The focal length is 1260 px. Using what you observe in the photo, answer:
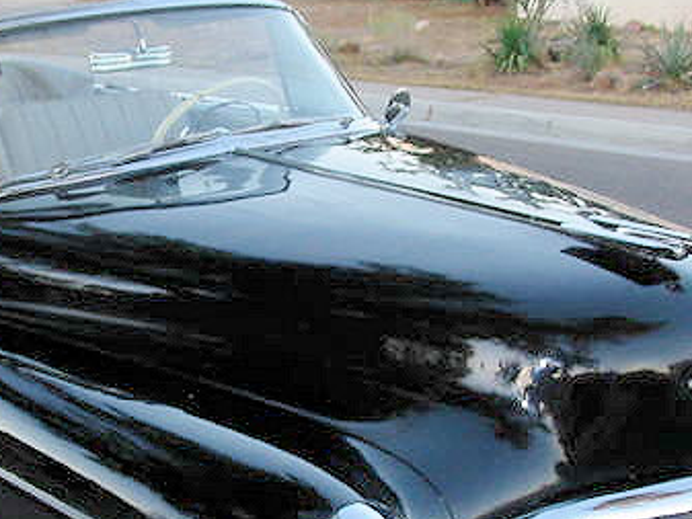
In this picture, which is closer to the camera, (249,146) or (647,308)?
(647,308)

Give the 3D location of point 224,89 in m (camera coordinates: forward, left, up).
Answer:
(3.79, 0.37, 0.51)

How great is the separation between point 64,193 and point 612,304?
1380 millimetres

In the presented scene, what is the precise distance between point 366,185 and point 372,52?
48.7 feet

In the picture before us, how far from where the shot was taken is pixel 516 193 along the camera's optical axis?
313 cm

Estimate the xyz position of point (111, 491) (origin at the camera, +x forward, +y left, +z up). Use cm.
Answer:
(214, 40, -40)

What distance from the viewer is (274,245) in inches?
108

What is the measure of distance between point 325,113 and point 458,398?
1649 millimetres

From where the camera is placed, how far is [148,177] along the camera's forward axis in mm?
3224

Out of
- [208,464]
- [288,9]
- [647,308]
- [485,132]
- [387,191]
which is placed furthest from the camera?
[485,132]

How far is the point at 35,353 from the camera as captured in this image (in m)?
2.59

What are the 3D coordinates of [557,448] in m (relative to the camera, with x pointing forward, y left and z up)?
(2.33, -0.38, -0.35)

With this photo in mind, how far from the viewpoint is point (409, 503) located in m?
2.10

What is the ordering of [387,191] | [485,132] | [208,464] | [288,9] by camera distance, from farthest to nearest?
[485,132], [288,9], [387,191], [208,464]

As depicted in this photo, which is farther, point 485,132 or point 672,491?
point 485,132

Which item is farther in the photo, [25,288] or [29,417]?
[25,288]

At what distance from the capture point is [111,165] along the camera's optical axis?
3259 mm

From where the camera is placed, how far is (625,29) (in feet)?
65.4

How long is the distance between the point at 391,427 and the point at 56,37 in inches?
70.5

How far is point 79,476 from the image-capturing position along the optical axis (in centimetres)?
220

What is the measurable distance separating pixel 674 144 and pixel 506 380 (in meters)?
9.23

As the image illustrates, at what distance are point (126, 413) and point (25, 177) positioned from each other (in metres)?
1.09

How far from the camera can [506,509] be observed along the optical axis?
220cm
